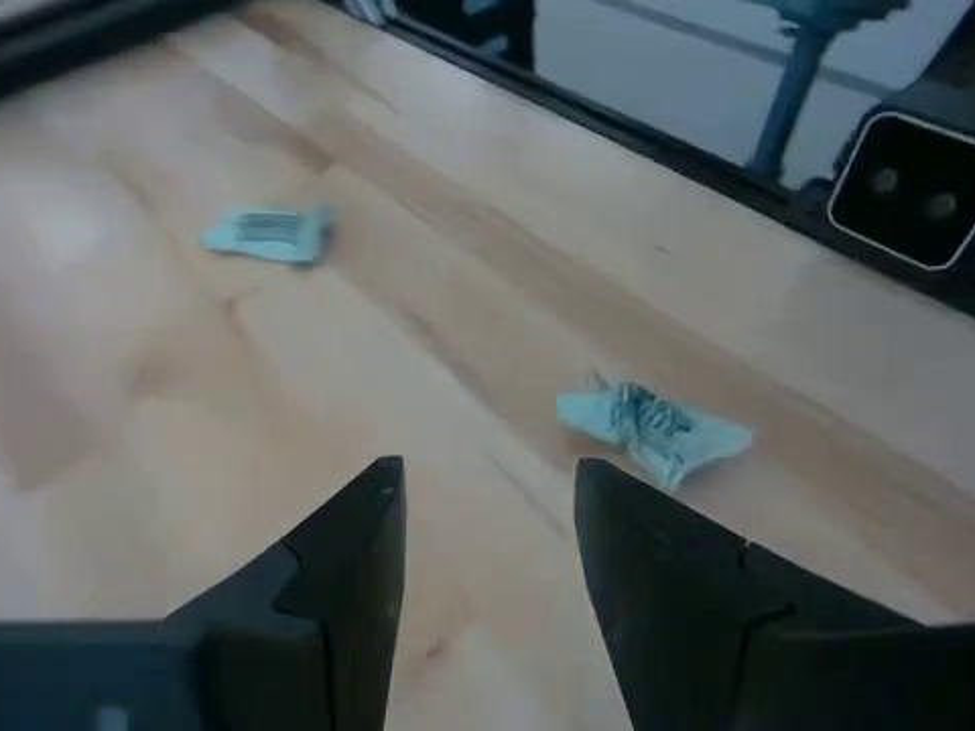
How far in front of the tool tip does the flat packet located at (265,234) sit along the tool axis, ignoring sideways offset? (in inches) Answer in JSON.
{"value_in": 7.1}

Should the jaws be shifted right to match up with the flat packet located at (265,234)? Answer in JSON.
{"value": false}

